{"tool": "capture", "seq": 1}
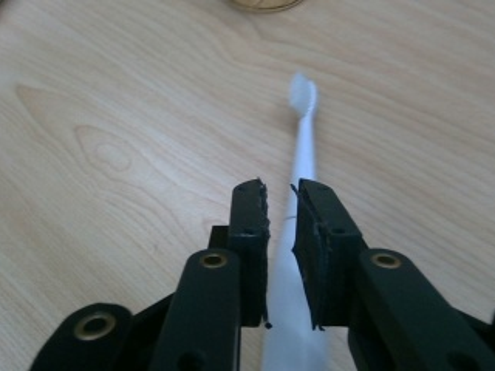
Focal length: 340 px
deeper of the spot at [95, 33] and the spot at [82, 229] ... The spot at [95, 33]
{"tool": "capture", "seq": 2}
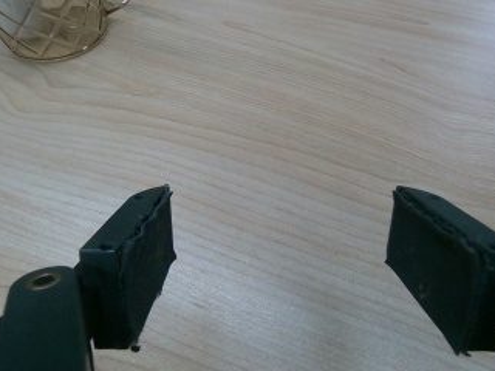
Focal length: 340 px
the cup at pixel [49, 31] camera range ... 213 mm
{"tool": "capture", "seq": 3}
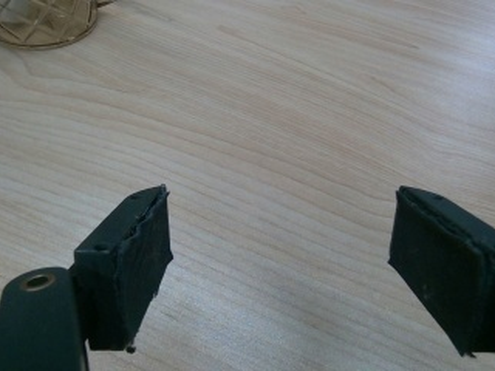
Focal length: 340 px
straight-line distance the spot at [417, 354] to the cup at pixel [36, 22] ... 266 mm
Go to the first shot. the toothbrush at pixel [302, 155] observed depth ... 175 mm
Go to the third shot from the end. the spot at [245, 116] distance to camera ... 190 mm
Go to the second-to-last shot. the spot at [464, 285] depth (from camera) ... 69 mm
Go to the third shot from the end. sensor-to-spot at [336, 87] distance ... 195 mm
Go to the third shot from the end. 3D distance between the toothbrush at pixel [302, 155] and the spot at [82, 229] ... 117 mm
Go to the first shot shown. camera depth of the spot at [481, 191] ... 162 mm
